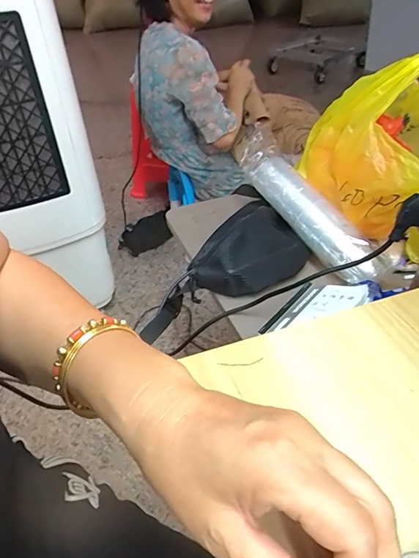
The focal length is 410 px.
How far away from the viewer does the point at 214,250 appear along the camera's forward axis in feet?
1.995

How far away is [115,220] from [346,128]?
126.5 cm

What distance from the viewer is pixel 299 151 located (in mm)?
1679

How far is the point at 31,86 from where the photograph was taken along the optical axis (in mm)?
841

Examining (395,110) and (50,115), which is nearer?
(395,110)

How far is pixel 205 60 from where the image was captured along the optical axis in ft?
3.463

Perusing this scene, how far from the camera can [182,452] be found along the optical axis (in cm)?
18.3

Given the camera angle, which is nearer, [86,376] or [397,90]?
[86,376]

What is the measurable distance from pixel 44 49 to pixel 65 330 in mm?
789

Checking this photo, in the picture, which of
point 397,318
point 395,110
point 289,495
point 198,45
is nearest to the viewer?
point 289,495

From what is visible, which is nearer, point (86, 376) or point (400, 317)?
point (86, 376)

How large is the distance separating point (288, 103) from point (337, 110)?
1.204 m

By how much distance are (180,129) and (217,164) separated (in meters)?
0.179

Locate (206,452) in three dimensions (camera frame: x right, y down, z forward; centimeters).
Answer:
(-0.1, 7.5, 17.7)

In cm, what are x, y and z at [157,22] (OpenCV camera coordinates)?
(-14.6, -71.4, 113.6)

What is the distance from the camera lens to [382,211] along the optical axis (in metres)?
0.592

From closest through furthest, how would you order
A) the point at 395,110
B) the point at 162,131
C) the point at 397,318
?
the point at 397,318
the point at 395,110
the point at 162,131

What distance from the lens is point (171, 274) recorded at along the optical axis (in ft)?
4.892

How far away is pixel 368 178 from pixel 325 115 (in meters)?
0.227

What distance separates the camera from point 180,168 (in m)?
1.291

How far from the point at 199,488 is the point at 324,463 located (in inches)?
2.14

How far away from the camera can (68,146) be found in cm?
94.1

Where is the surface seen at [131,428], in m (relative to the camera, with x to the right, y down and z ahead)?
(-0.039, 0.075, 0.205)
